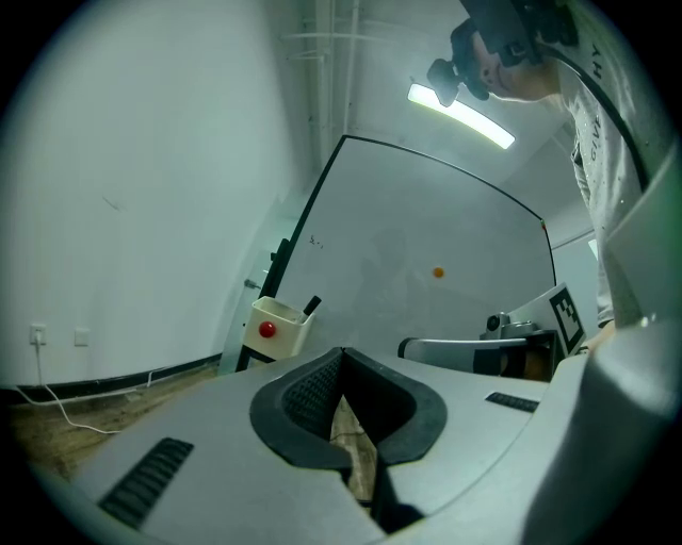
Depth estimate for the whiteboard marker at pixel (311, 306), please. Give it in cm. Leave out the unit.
32.1
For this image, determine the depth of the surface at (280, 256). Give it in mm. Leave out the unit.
453
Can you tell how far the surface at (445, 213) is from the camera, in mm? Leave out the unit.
522
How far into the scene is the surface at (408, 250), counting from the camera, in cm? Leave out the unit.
47.5
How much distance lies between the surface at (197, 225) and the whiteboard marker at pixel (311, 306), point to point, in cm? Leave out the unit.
135.9
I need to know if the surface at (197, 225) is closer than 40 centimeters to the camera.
Nope
